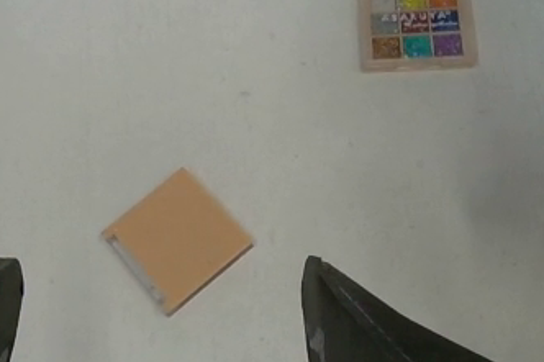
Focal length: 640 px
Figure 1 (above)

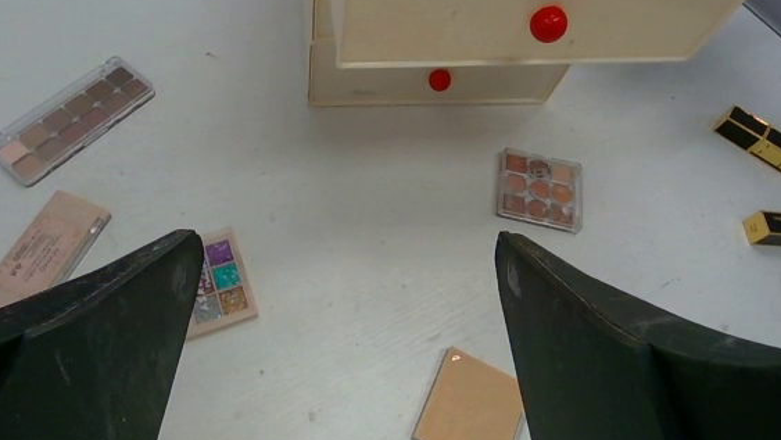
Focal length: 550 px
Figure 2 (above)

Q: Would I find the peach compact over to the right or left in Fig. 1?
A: Left
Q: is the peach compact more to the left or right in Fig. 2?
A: Right
